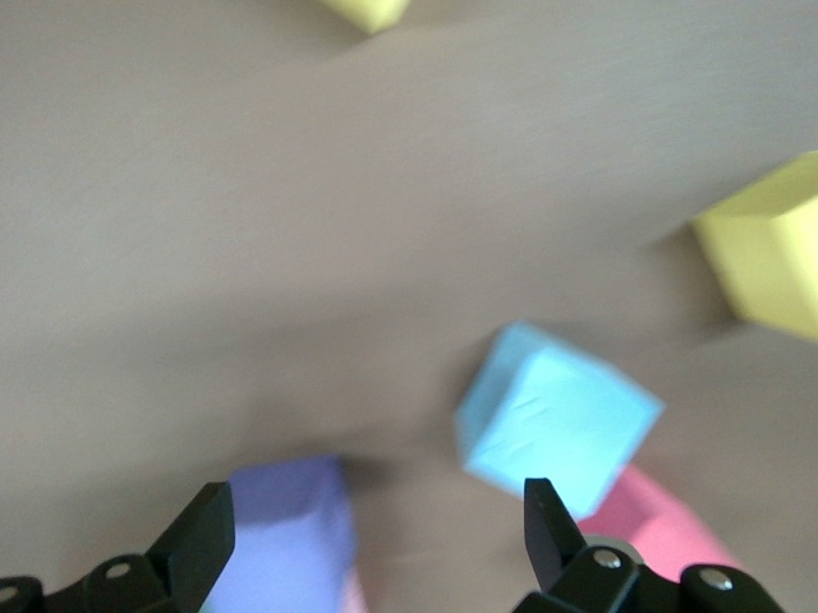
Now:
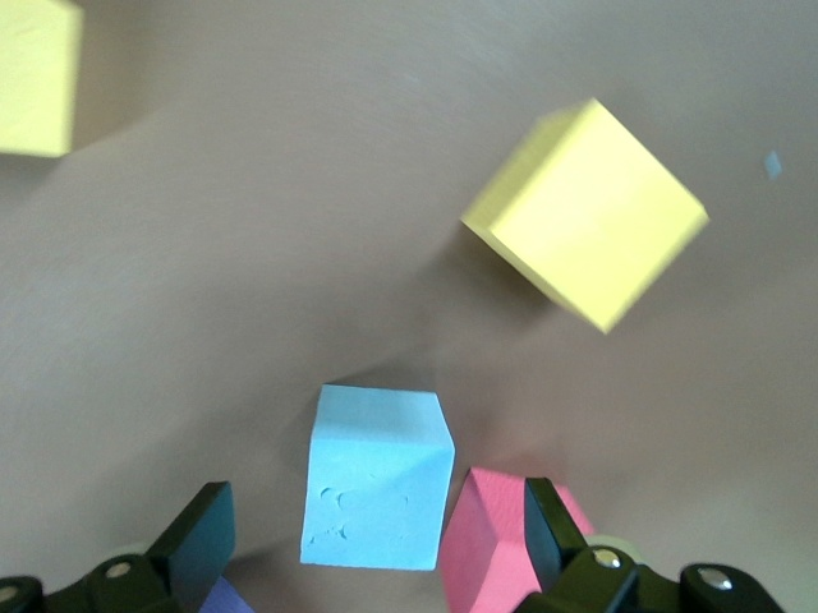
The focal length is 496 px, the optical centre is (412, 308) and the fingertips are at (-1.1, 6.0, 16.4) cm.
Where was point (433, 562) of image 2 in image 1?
[592, 509]
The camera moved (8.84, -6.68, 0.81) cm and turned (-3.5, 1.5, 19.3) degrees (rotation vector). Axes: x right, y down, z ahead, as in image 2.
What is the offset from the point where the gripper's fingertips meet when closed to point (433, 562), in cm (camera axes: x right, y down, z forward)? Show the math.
Same point in image 1: (592, 509)
Lens distortion: small
With the camera's turn undone = (592, 509) rotated by (3.5, -1.5, -19.3) degrees = (624, 407)
Parallax in x = 624 - 433 = 191 px
Pixels from centre = 624 - 412 = 212 px
Depth = (focal length * move right - pixels from centre * move ahead) / parallax = (496 * 8.84 - 212 * 0.81) / 191 = (4384.64 - 171.72) / 191 = 4212.92 / 191 = 22.1 cm
Right of the camera ~ 1.0 cm
Down from the camera ~ 11.5 cm
From the fingertips = (right, down, depth) - fingertips = (1.0, 11.5, 22.1) - (-1.1, 6.0, 16.4) = (2.1, 5.5, 5.7) cm
Would closing now pinch that exact spot? no
